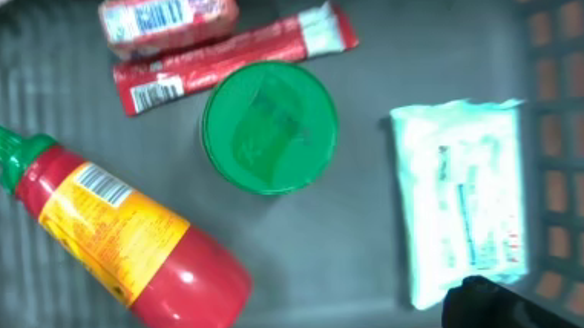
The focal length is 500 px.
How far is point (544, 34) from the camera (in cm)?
29.8
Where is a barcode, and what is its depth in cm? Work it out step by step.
Location: (106, 187)
Opposite edges: (83, 171), (124, 199)
Span in pixels = √((124 - 83)² + (199 - 171)²) = 50 px
Real span ≈ 2.8 cm
Distance = focal length · real span / span in pixels = 500 · 2.8 / 50 = 28.0 cm
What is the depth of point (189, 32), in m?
0.273
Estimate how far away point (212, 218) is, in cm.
31.6
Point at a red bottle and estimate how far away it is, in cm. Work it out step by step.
Location: (167, 272)
Opposite edges: (80, 259), (135, 192)
Span in pixels = √((135 - 80)² + (259 - 192)²) = 87 px
Real span ≈ 4.6 cm
Distance = focal length · real span / span in pixels = 500 · 4.6 / 87 = 26.4 cm
